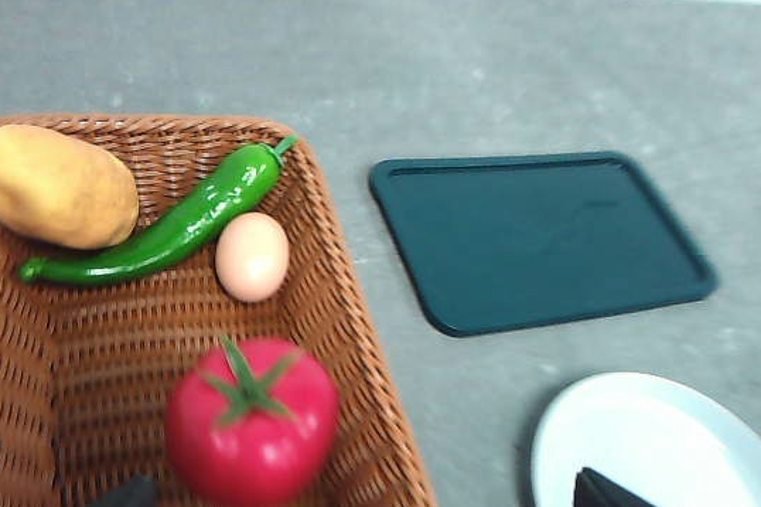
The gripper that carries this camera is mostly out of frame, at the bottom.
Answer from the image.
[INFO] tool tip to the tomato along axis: 149 millimetres.
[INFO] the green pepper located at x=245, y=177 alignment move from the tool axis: Left 75 millimetres, up 24 millimetres.
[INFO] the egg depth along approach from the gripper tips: 259 millimetres.
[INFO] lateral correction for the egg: Left.
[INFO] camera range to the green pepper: 387 millimetres.
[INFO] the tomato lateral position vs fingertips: Left 53 millimetres.
